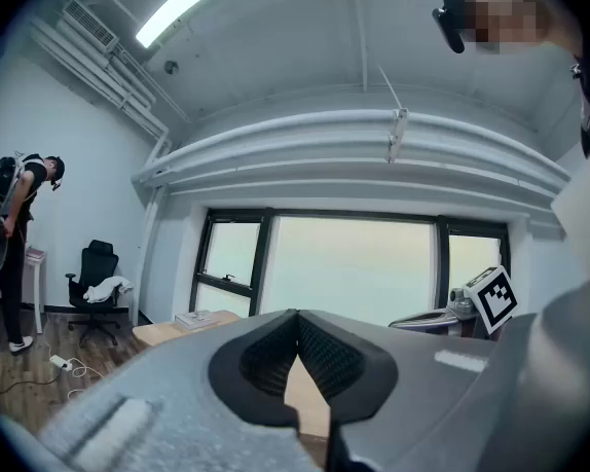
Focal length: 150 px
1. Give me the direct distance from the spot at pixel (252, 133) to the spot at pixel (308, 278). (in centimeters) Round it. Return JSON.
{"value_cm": 126}
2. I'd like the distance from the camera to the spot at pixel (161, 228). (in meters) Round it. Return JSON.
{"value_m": 1.81}
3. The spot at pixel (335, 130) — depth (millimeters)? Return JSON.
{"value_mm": 769}
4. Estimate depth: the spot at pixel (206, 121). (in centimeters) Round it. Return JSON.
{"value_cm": 184}
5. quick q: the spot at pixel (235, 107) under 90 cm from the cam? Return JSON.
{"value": false}
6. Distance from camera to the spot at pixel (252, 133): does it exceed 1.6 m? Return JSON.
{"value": false}
